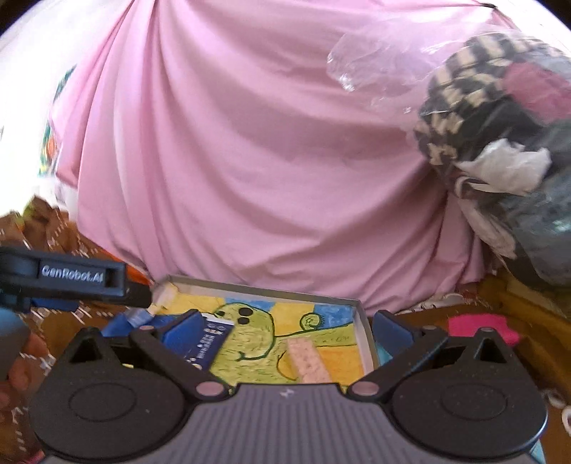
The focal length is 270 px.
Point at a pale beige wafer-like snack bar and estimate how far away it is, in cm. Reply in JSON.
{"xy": [309, 362], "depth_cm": 29.4}
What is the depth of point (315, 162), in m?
0.46
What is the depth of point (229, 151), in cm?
44.5
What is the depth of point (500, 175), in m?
0.22
